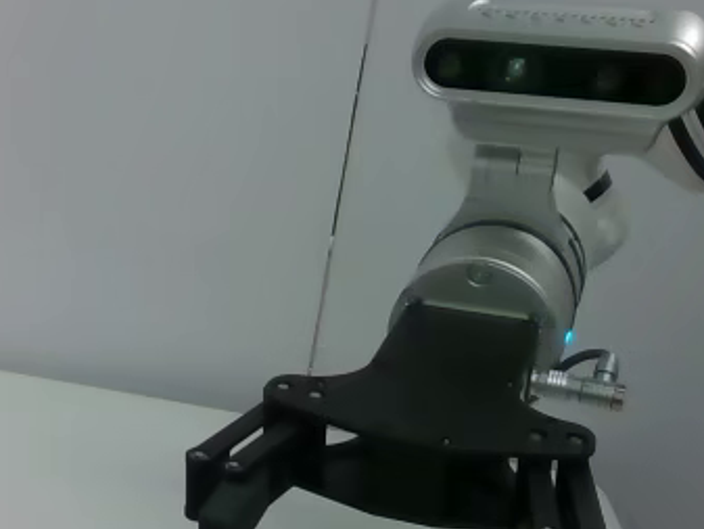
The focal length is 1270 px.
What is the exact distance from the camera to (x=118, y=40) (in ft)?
2.641

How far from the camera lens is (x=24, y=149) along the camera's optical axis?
81.6 centimetres

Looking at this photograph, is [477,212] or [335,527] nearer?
[477,212]

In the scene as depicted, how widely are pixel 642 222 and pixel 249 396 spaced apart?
27.6 cm

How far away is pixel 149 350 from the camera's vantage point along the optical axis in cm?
85.0

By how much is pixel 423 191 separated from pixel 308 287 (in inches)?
3.85

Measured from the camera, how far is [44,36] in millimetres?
802

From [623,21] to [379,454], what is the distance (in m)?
0.140

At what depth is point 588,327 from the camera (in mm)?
834

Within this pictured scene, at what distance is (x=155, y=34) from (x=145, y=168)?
8.5cm

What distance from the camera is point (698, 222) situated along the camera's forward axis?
82.7 cm

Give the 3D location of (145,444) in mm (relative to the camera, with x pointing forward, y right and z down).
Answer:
(750, -123, 108)

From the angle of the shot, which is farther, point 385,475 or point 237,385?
point 237,385

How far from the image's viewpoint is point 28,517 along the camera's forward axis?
617 mm

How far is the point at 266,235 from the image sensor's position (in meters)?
0.838

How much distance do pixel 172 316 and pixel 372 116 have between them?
187 mm

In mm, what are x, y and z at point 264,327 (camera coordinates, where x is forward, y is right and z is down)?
(851, -58, 42)

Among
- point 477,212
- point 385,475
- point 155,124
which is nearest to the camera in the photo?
point 385,475

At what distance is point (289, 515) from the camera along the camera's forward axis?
2.237 feet

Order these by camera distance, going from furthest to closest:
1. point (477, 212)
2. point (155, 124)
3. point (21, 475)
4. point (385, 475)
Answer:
point (155, 124), point (21, 475), point (477, 212), point (385, 475)

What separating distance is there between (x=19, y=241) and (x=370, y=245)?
23.2 centimetres

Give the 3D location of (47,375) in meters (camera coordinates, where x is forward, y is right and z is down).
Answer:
(0.849, -0.207, 0.075)

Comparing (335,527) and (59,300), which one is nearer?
(335,527)
